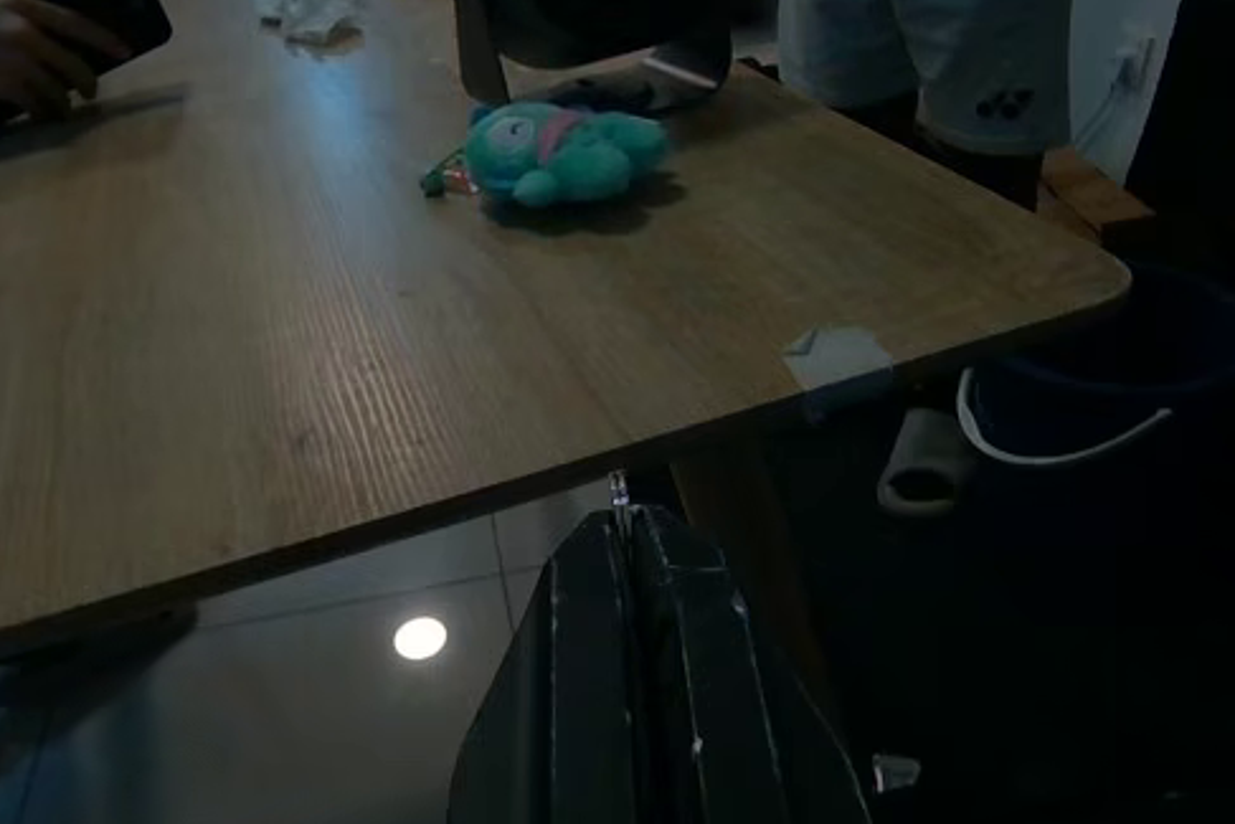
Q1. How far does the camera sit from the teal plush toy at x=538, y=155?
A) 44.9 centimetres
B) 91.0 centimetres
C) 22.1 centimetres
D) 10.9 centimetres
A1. A

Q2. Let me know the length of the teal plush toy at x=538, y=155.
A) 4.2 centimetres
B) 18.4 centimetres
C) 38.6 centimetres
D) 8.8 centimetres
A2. D

